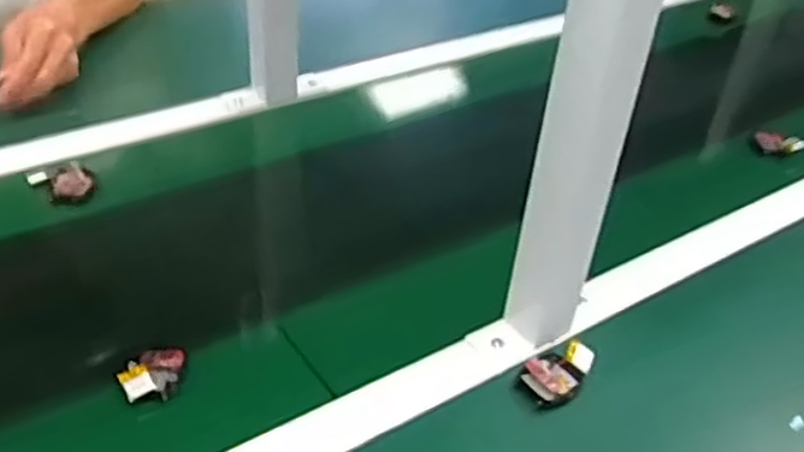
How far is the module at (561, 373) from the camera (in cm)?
60.6
